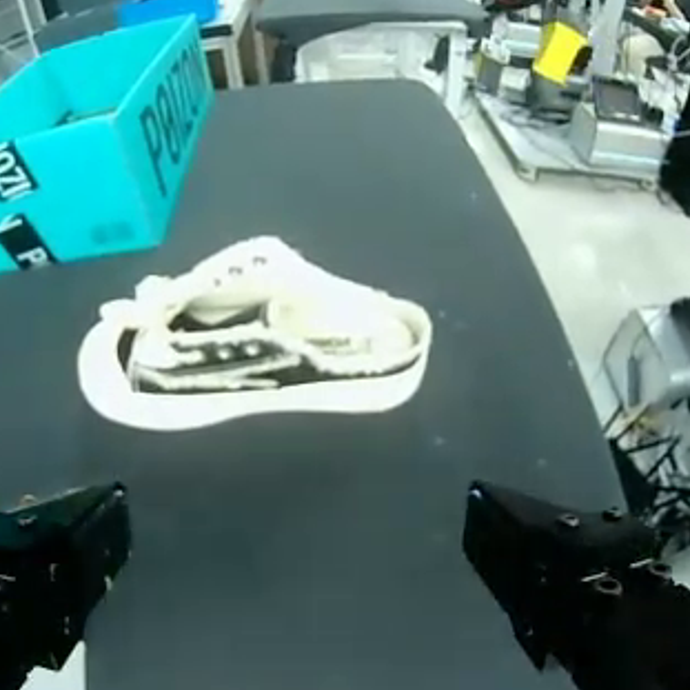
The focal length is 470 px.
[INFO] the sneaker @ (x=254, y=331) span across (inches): 4.9
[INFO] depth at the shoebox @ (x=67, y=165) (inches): 15.0
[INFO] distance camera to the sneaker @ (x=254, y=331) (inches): 13.1
